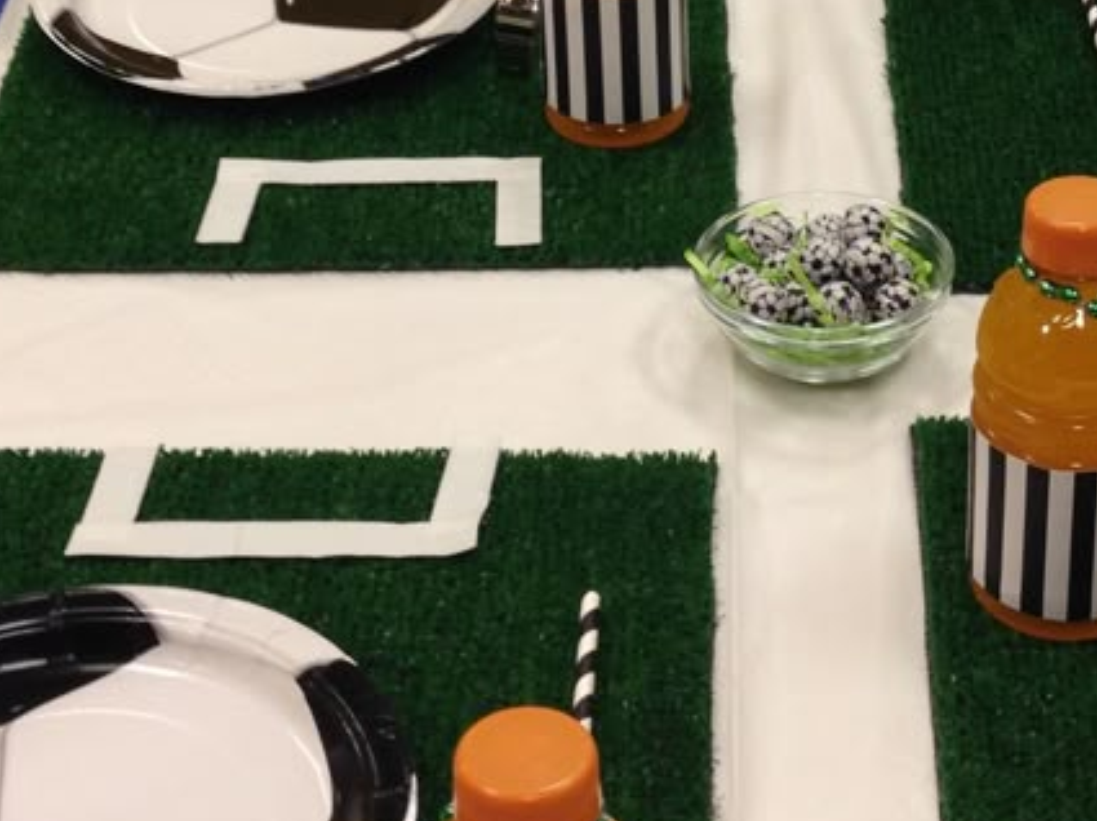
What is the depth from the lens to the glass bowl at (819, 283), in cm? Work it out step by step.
Opposite edges: (689, 270), (952, 270)
Real size across the view ≈ 12.7 cm
Apparent size = 952 - 689 = 263 px
Focal length ≈ 2640 px
Depth = focal length × real size / apparent size = 2640 × 12.7 / 263 = 127.5 cm
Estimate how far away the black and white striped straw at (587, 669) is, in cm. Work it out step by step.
Opposite edges: (589, 590), (583, 726)
Real size across the view ≈ 5.6 cm
Apparent size = √((589 - 583)² + (726 - 590)²) = 136 px
Depth = focal length × real size / apparent size = 2640 × 5.6 / 136 = 108.7 cm
